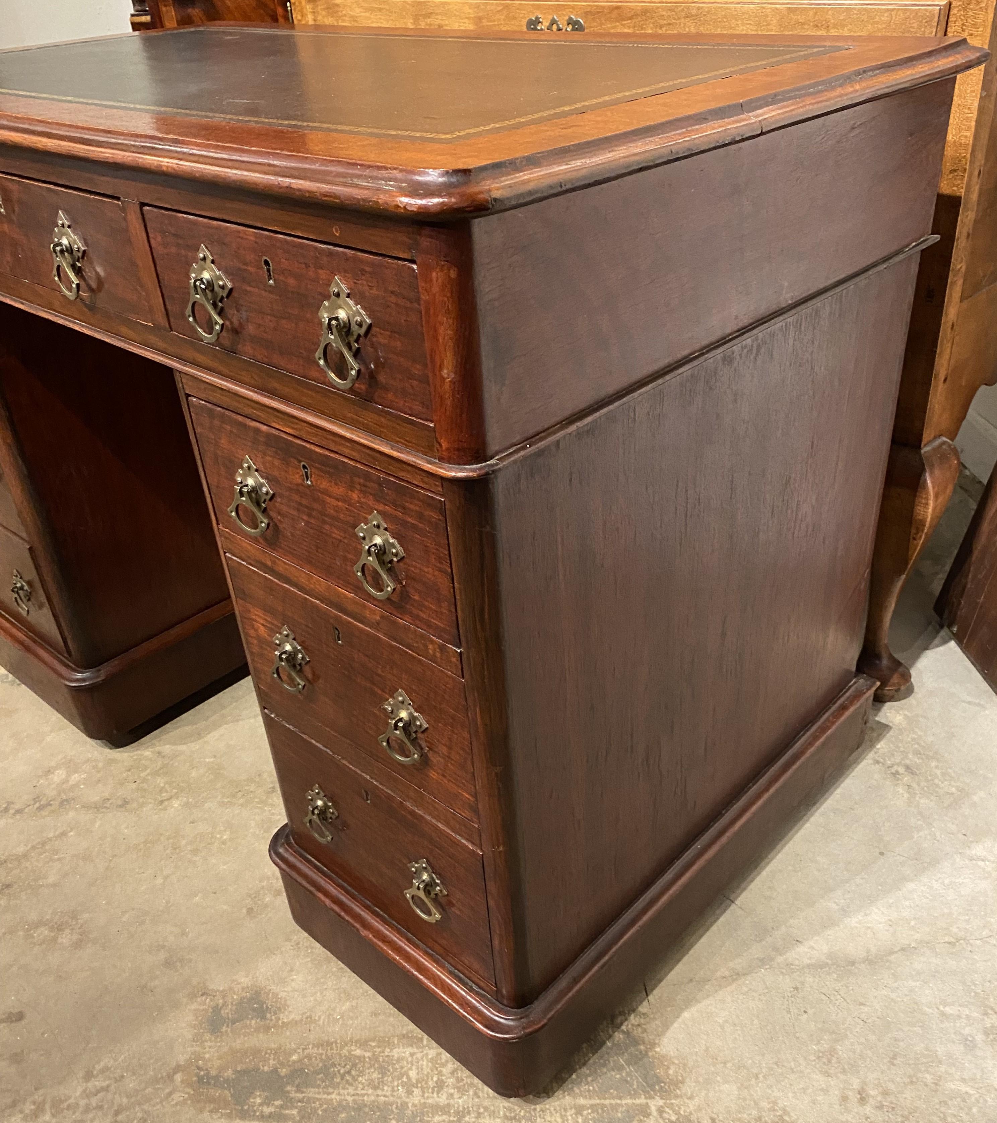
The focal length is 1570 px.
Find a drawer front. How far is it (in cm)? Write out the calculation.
Pixel: (297, 302)
Opposite edges: (149, 237), (425, 363)
Size in pixels = sqrt((425 - 149)^2 + (363 - 237)^2) = 303 px
Actual size ≈ 23.1 cm
Depth = focal length * actual size / size in pixels = 1570 * 23.1 / 303 = 119.7 cm
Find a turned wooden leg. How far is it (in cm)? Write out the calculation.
Pixel: (904, 545)
Opposite edges: (877, 700), (929, 442)
Size in pixels = sqrt((929 - 877)^2 + (700 - 442)^2) = 263 px
Actual size ≈ 30.1 cm
Depth = focal length * actual size / size in pixels = 1570 * 30.1 / 263 = 179.7 cm
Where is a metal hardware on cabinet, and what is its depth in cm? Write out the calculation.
Pixel: (341, 332)
Opposite edges: (338, 277), (342, 389)
Size in pixels = sqrt((342 - 338)^2 + (389 - 277)^2) = 112 px
Actual size ≈ 8.2 cm
Depth = focal length * actual size / size in pixels = 1570 * 8.2 / 112 = 114.9 cm
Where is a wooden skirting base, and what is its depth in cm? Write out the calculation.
Pixel: (607, 958)
Opposite edges: (392, 1003), (868, 720)
Size in pixels = sqrt((868 - 392)^2 + (1003 - 720)^2) = 554 px
Actual size ≈ 55.2 cm
Depth = focal length * actual size / size in pixels = 1570 * 55.2 / 554 = 156.4 cm
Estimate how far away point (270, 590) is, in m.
1.435
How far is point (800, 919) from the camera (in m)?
1.664
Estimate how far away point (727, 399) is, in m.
1.358
